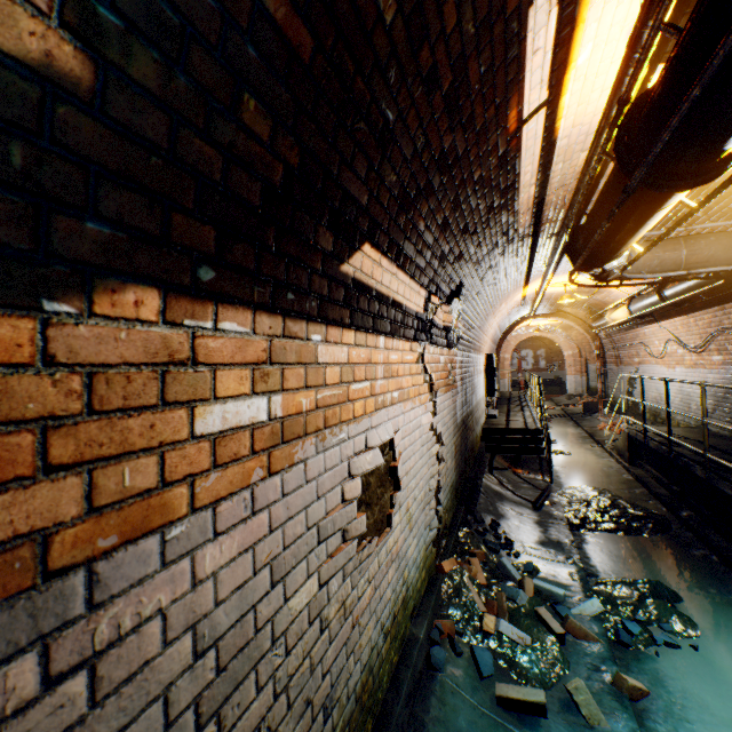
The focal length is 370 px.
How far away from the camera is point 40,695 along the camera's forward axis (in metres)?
0.62

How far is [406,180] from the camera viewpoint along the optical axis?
2037 millimetres

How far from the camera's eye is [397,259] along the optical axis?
231 centimetres

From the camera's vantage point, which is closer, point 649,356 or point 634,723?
point 634,723

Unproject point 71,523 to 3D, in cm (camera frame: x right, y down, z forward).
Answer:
(-53, 29, 66)

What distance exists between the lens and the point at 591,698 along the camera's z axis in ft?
8.34

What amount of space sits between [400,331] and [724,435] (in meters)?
8.30

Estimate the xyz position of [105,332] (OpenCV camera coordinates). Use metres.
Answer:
(-0.51, -0.07, 0.71)

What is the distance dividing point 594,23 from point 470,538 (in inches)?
182

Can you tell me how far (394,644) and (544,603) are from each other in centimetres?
222

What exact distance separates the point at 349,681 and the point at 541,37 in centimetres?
361

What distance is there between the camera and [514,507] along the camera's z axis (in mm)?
6078

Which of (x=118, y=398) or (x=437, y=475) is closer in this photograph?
(x=118, y=398)

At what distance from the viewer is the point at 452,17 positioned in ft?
5.26

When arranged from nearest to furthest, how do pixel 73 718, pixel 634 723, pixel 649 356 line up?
pixel 73 718, pixel 634 723, pixel 649 356

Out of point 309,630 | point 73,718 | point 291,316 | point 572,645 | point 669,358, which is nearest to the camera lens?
point 73,718

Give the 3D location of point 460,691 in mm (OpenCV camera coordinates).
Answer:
(646, 2226, 2504)

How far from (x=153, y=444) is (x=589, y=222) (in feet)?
11.8

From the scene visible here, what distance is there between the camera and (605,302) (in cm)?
1173

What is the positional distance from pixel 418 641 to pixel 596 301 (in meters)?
12.8

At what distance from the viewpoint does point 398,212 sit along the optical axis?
83.0 inches

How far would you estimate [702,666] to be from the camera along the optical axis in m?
3.07
